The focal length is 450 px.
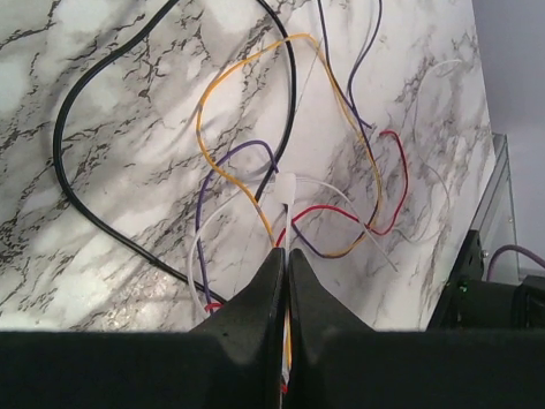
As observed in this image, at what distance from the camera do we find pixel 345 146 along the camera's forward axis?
303 mm

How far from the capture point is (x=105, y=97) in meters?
0.169

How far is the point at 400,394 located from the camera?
0.100 feet

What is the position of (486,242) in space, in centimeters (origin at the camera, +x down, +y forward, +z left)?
(5.1, 59.5, -29.0)

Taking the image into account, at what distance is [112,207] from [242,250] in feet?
0.247

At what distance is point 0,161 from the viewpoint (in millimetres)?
144

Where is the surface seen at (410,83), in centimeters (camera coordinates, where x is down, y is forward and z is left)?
(-10.5, 38.4, -12.0)

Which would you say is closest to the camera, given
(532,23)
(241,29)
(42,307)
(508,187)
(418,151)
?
(42,307)

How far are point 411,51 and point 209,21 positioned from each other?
238 millimetres

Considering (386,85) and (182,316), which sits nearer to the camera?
(182,316)

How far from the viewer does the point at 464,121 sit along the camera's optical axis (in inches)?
19.89

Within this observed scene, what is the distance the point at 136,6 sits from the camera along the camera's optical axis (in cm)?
17.8

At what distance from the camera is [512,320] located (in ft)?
1.389

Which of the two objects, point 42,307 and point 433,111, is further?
point 433,111

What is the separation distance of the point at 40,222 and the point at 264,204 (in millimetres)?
115

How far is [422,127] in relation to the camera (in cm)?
40.6

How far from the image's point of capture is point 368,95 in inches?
12.78

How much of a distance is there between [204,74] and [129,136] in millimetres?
50

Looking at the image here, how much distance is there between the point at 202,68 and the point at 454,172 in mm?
360

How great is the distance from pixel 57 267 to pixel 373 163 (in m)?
0.238

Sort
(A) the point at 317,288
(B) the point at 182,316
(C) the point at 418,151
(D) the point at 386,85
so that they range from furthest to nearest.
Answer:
(C) the point at 418,151 → (D) the point at 386,85 → (B) the point at 182,316 → (A) the point at 317,288

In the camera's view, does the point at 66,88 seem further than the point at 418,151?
No

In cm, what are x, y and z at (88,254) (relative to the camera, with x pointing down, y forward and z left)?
(1.8, 16.7, 6.7)
